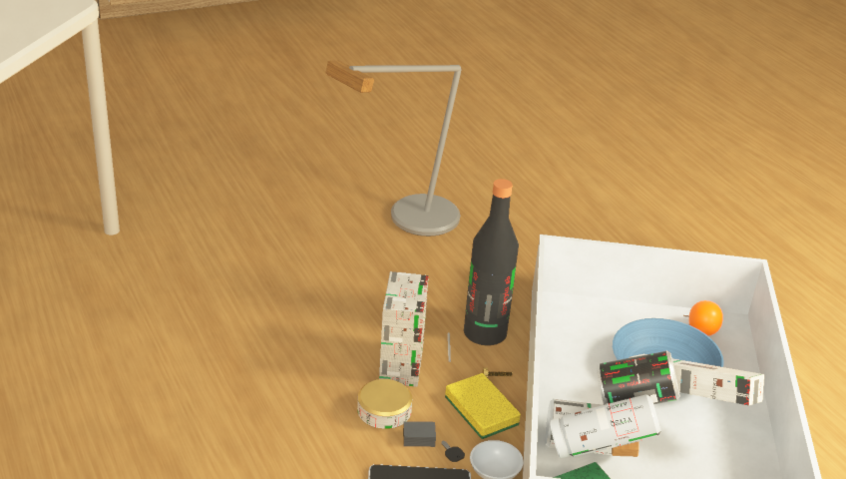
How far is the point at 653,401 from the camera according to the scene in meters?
1.67

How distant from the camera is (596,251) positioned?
6.630ft

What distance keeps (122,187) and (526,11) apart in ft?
4.47

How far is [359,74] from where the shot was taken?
6.242 feet

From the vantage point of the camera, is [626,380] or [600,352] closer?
[626,380]

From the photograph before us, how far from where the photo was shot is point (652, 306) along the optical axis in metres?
2.06

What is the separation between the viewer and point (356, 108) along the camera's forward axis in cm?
263.3

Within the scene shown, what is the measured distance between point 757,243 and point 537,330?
2.256 feet

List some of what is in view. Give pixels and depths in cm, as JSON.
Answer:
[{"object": "can", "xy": [384, 403], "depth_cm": 175.7}, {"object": "bowl", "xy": [496, 460], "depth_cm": 171.4}]

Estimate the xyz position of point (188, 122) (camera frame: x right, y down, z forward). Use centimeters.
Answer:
(-52.2, -26.1, 252.8)

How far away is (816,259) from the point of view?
87.71 inches

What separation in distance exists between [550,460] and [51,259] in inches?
38.68

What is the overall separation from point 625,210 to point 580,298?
0.34m

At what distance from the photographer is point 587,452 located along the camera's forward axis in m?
1.63

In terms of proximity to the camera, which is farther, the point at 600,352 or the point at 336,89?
the point at 336,89

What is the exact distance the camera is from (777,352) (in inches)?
72.01

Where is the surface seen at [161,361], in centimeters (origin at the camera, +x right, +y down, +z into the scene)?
(-42.8, 20.0, 185.8)

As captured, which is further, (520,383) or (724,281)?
(724,281)
